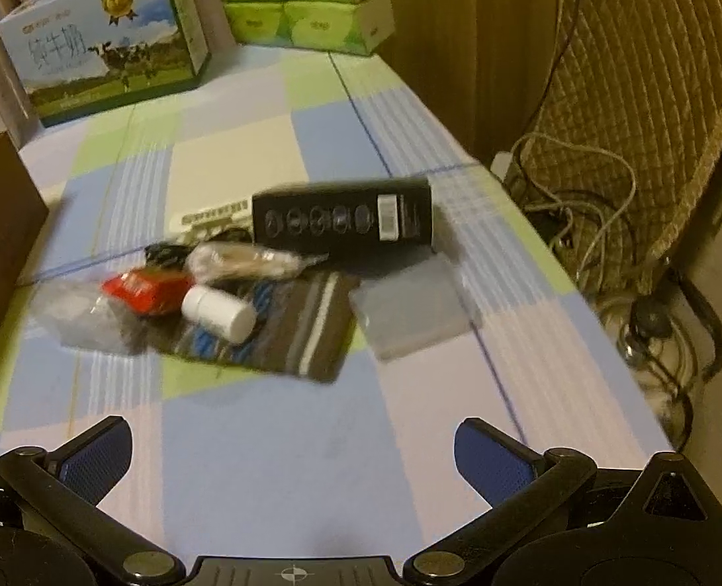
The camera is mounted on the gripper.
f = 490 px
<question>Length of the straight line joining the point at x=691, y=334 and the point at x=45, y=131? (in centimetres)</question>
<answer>roughly 95.2 centimetres</answer>
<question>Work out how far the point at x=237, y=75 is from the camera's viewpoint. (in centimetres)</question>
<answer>roughly 65.4 centimetres</answer>
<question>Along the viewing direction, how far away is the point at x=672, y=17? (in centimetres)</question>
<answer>roughly 53.0 centimetres</answer>
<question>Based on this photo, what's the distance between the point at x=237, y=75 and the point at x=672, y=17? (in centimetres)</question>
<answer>roughly 65.6 centimetres</answer>
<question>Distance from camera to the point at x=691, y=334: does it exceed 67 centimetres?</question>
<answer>nope</answer>
